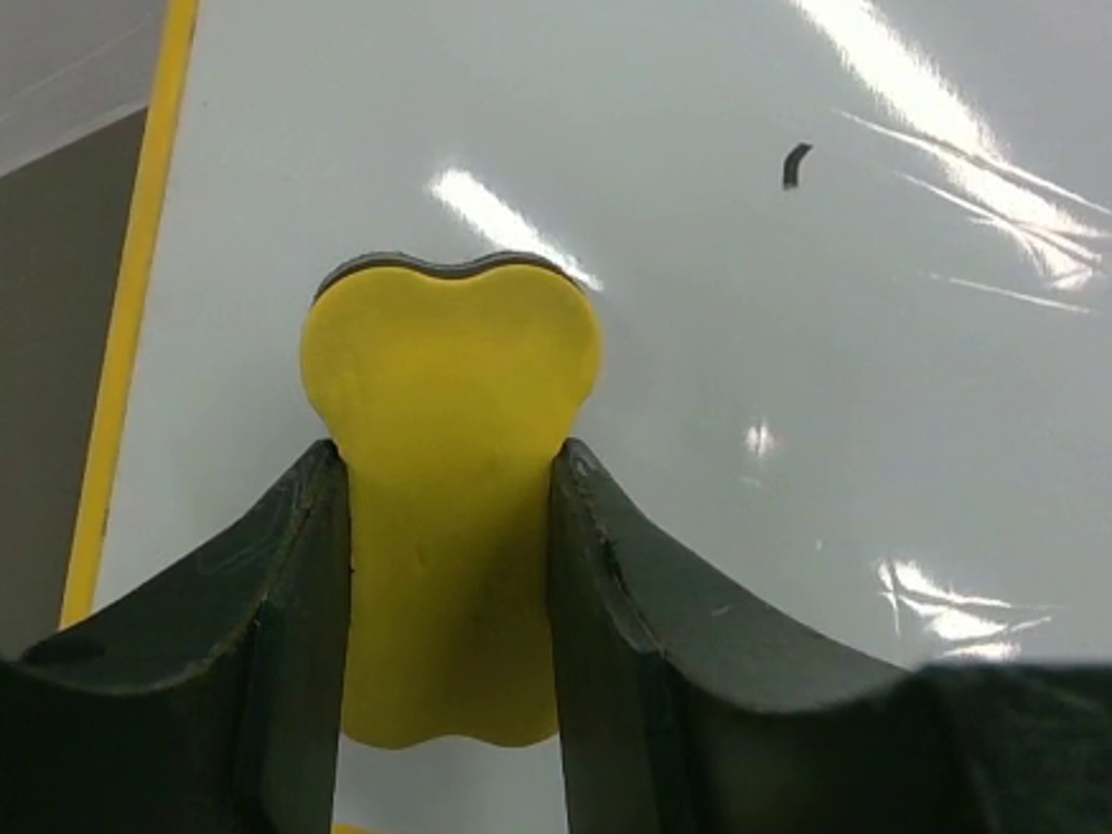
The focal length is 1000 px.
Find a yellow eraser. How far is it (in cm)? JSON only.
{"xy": [449, 375], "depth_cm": 13.1}
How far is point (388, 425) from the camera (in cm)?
13.2
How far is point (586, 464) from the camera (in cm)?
13.2
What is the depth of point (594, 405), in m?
0.173
